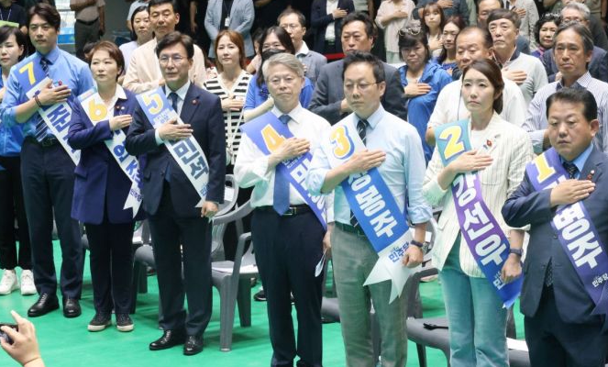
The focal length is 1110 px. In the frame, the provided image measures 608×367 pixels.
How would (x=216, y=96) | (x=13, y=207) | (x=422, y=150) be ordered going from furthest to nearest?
(x=13, y=207)
(x=216, y=96)
(x=422, y=150)

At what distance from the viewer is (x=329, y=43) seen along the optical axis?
1185 centimetres

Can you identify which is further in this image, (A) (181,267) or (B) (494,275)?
(A) (181,267)

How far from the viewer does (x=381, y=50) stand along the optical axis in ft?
43.1

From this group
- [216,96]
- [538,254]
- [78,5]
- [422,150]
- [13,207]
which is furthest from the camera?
[78,5]

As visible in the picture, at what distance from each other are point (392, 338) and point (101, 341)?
6.84 ft

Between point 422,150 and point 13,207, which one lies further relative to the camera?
point 13,207

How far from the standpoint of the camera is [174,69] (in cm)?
552

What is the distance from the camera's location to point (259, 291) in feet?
22.3

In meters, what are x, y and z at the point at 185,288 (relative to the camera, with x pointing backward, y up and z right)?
(-5.77, -0.55, -0.62)

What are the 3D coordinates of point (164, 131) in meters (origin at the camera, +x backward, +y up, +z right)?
(-5.45, 0.26, -0.69)

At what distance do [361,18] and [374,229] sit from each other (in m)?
1.99

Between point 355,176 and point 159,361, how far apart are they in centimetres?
172

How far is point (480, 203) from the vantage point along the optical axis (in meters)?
4.17

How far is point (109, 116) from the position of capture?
5.97 metres

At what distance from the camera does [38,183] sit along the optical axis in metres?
6.38

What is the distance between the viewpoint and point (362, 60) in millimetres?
4541

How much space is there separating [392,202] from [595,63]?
1954 millimetres

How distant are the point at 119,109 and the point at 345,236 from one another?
1.97m

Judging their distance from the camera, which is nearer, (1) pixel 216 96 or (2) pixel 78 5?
(1) pixel 216 96

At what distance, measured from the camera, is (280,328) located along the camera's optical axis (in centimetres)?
504

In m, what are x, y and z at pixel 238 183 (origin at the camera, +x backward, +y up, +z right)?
(-5.07, 0.00, -0.30)

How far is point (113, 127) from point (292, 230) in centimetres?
146
